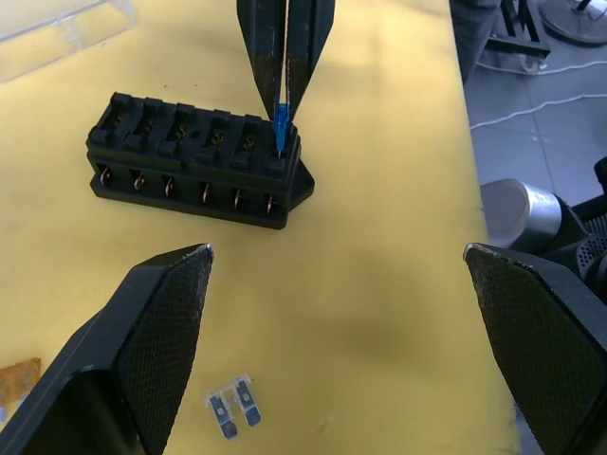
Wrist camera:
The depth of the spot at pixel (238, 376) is 14 cm.
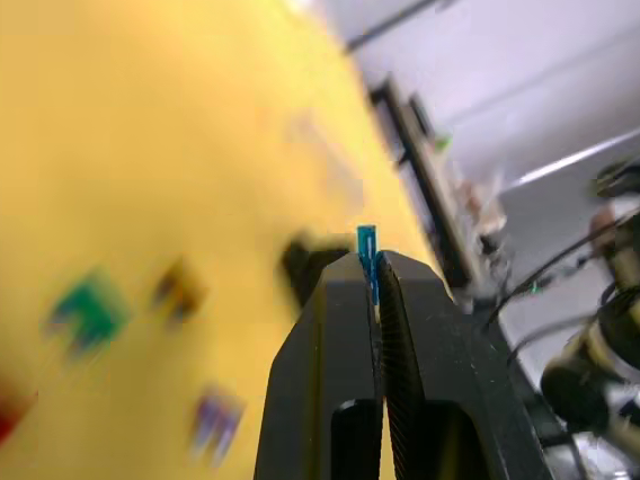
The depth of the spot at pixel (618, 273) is 33 cm.
